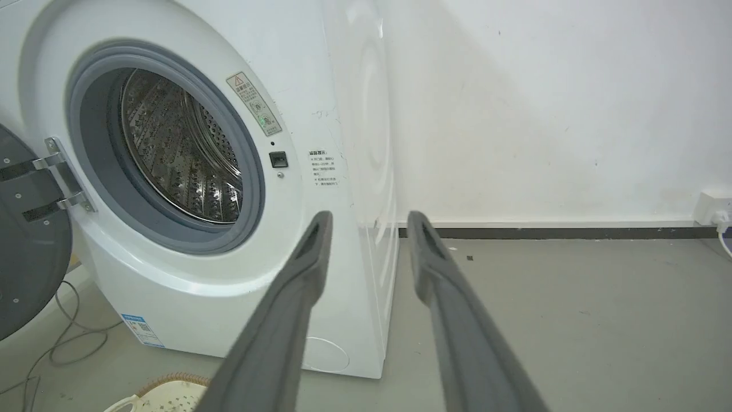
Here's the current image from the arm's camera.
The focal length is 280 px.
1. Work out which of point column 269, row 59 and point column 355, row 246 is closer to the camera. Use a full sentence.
Looking at point column 269, row 59 and point column 355, row 246, the camera sits closer to point column 269, row 59.
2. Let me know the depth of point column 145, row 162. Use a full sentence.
From where the picture was taken, point column 145, row 162 is about 565mm away.
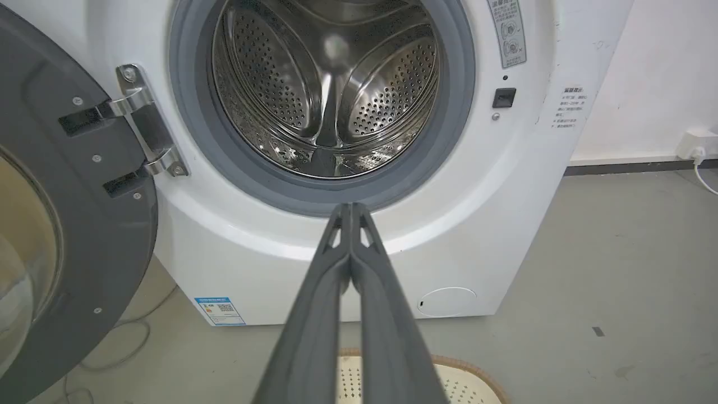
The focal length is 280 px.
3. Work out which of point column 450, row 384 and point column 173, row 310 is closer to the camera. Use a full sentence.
Looking at point column 450, row 384 and point column 173, row 310, the camera sits closer to point column 450, row 384.
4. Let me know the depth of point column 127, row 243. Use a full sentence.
From where the picture was taken, point column 127, row 243 is about 321mm away.
